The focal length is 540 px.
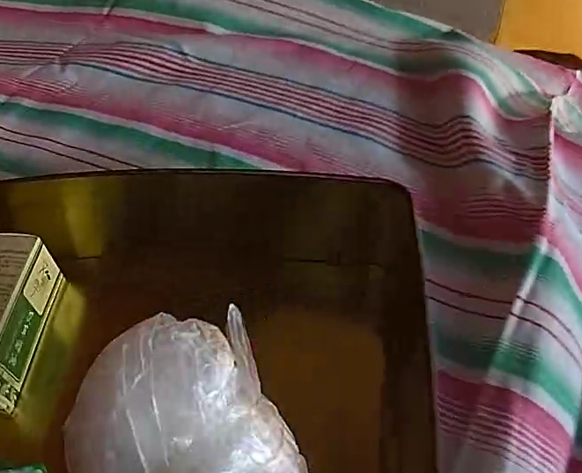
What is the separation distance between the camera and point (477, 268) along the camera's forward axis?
8.91 inches

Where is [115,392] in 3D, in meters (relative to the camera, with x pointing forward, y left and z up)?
(0.087, 0.030, -0.026)

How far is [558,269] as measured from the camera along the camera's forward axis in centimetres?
21.1

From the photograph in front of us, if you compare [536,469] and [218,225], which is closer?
[536,469]

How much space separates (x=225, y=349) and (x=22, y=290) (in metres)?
0.14

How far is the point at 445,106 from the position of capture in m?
0.29

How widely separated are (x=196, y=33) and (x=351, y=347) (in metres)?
0.26

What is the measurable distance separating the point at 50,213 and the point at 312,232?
113mm

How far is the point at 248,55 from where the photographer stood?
347 mm

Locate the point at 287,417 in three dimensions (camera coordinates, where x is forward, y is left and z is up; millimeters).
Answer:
(191, 1, -66)

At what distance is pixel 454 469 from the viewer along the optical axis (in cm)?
17.1

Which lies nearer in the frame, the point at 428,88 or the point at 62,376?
the point at 62,376

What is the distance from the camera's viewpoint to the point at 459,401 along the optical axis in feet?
0.62

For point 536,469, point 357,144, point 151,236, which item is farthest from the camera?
point 357,144

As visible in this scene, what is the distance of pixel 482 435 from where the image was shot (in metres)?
0.17

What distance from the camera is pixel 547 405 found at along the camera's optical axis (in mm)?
179

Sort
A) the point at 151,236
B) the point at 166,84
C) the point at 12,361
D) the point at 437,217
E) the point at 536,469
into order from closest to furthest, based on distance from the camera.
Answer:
the point at 536,469
the point at 12,361
the point at 151,236
the point at 437,217
the point at 166,84

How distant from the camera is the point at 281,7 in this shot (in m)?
0.37

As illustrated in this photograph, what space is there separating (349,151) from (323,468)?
16.6cm

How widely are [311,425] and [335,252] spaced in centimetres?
7.1

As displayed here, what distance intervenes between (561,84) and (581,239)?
0.18m

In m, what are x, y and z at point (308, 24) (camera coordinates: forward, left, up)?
(0.367, -0.016, 0.152)

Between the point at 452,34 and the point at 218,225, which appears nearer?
the point at 218,225
